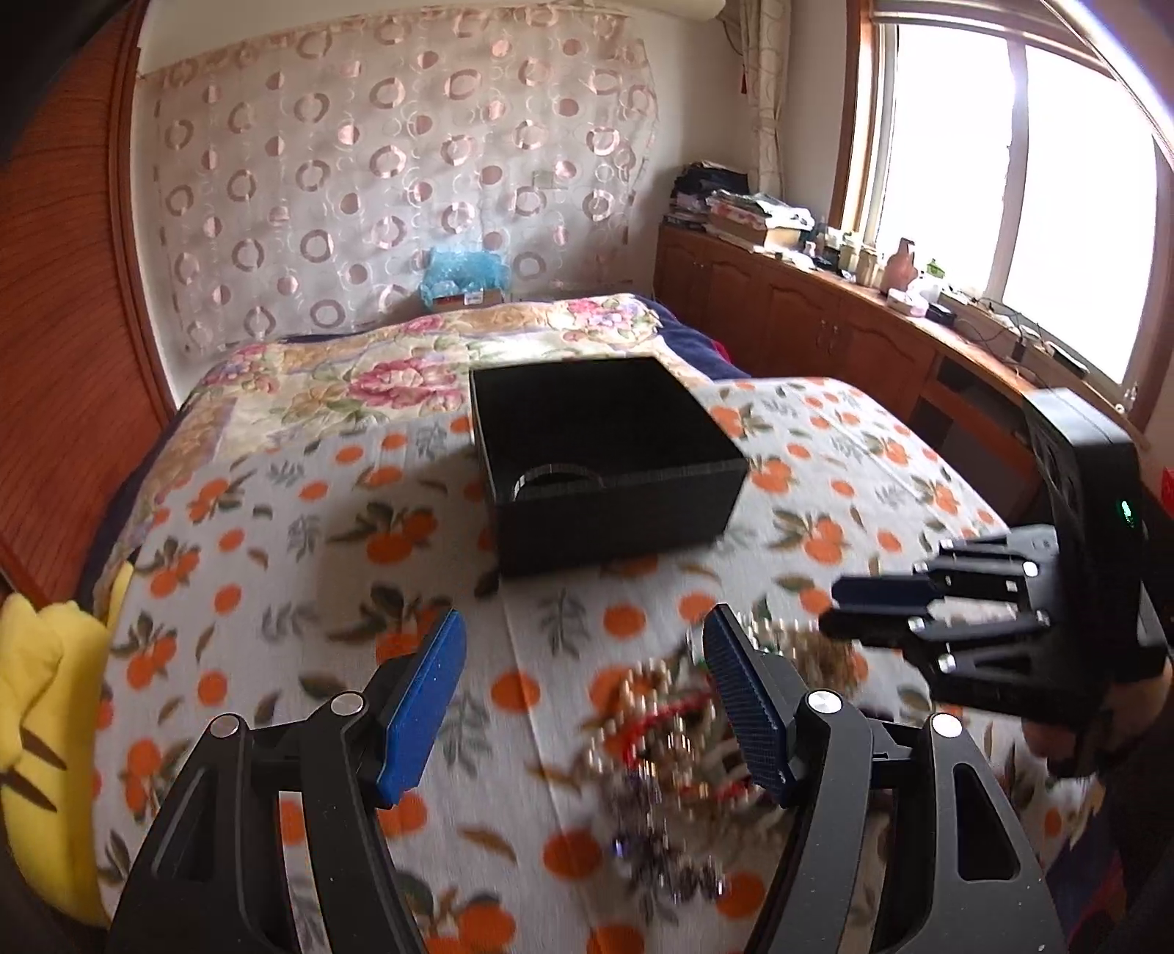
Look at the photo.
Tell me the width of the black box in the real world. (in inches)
5.7 inches.
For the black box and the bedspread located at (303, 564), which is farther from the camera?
The black box.
